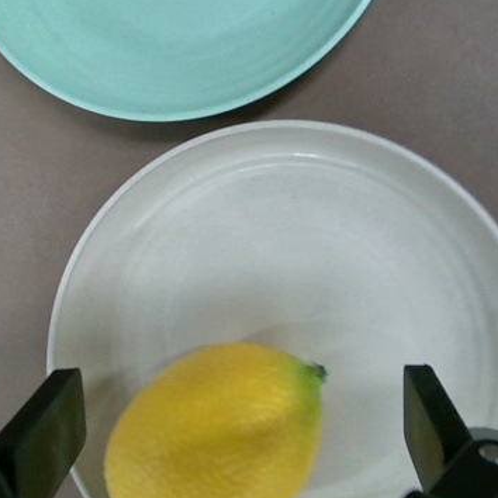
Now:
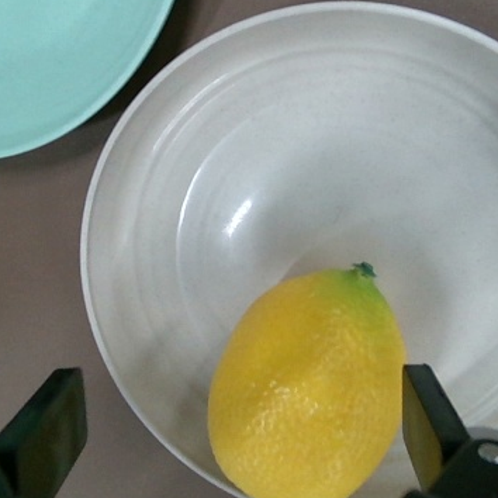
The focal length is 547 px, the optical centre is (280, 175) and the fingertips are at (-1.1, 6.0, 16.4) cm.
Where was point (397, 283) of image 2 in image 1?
[334, 393]
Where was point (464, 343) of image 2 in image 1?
[373, 471]
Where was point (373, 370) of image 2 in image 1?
[289, 460]
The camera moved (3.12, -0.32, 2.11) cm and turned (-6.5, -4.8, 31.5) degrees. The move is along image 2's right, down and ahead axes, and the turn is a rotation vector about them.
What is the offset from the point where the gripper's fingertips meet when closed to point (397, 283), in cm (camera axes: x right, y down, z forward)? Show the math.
Match in image 1: (334, 393)
Lens distortion: small
With the camera's turn undone = (334, 393) rotated by (6.5, 4.8, -31.5) degrees = (465, 260)
Shift in x = 465 - 397 = 68 px
Pixels from centre = 465 - 280 = 185 px
Depth = (focal length * move right - pixels from centre * move ahead) / shift = (547 * 3.12 - 185 * 2.11) / 68 = (1706.64 - 390.35) / 68 = 1316.29 / 68 = 19.4 cm
Right of the camera = (x - centre x) * depth / focal length = (397 - 280) * 19.4 / 547 = 4.1 cm
Down from the camera = (y - centre y) * depth / focal length = (283 - 175) * 19.4 / 547 = 3.8 cm
From the fingertips = (right, down, depth) - fingertips = (4.1, 3.8, 19.4) - (-1.1, 6.0, 16.4) = (5.2, -2.2, 3.0) cm
Would the fingertips close on that exact spot? no
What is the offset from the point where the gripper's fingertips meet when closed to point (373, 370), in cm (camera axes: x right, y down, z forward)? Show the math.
Match in image 1: (289, 460)
Lens distortion: small
With the camera's turn undone = (289, 460) rotated by (6.5, 4.8, -31.5) degrees = (458, 335)
Shift in x = 458 - 373 = 85 px
Pixels from centre = 458 - 280 = 178 px
Depth = (focal length * move right - pixels from centre * move ahead) / shift = (547 * 3.12 - 178 * 2.11) / 85 = (1706.64 - 375.58) / 85 = 1331.06 / 85 = 15.7 cm
Right of the camera = (x - centre x) * depth / focal length = (373 - 280) * 15.7 / 547 = 2.7 cm
Down from the camera = (y - centre y) * depth / focal length = (370 - 175) * 15.7 / 547 = 5.6 cm
From the fingertips = (right, down, depth) - fingertips = (2.7, 5.6, 15.7) - (-1.1, 6.0, 16.4) = (3.8, -0.4, -0.7) cm
Would the fingertips close on that exact spot? maybe
